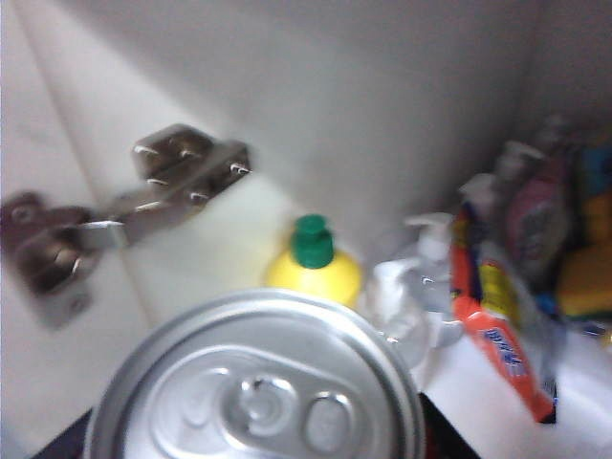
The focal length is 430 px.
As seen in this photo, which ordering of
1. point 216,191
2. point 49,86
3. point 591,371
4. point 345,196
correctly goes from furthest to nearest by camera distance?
point 591,371 > point 345,196 > point 216,191 > point 49,86

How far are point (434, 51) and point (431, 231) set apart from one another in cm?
15.3

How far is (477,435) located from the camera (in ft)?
1.272

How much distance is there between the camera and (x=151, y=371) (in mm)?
80

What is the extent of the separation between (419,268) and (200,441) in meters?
0.347

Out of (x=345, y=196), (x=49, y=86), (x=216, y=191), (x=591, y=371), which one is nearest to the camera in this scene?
(x=49, y=86)

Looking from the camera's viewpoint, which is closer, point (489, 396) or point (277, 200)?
point (277, 200)

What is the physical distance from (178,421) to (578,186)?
19.67 inches

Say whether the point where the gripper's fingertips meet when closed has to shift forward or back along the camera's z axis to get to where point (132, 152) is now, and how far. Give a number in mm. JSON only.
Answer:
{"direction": "forward", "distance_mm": 85}

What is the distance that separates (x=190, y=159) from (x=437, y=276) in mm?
271

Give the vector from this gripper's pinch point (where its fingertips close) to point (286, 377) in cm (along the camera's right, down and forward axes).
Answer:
(0.4, -1.0, -1.7)

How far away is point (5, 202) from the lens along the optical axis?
152 mm

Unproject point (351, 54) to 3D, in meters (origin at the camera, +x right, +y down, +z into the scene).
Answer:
(0.024, -0.105, 0.263)

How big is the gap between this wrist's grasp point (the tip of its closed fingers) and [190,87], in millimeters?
143

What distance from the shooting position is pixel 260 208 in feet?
0.834

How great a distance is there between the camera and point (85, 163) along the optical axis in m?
0.168

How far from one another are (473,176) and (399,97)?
206 mm

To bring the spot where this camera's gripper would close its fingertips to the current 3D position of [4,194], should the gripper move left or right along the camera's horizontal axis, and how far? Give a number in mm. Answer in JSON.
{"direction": "left", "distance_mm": 97}

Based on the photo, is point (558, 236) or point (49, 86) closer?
point (49, 86)

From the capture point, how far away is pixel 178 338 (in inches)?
3.28

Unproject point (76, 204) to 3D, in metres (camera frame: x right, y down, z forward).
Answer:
(-0.092, -0.009, 0.171)

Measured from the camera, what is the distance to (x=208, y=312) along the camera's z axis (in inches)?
3.41

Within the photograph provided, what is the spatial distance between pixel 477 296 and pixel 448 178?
138 millimetres

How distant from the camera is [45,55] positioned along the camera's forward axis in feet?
0.475

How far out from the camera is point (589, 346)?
1.333 ft

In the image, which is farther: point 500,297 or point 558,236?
point 558,236

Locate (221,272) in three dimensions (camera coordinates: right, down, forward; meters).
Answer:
(-0.052, 0.025, 0.251)
